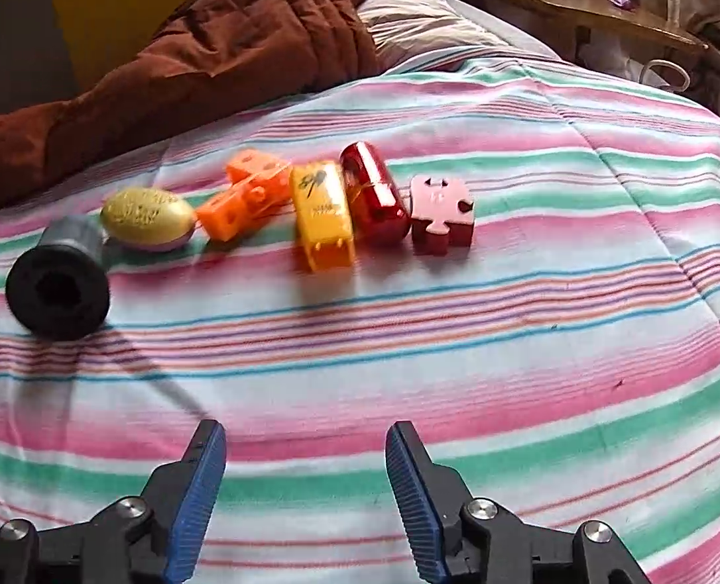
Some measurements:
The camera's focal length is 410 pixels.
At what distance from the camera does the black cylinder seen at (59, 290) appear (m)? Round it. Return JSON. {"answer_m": 0.17}
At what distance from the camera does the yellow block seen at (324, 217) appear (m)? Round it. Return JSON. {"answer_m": 0.18}
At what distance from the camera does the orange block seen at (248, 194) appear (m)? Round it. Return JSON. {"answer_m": 0.21}
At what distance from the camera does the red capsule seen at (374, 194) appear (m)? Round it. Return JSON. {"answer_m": 0.20}
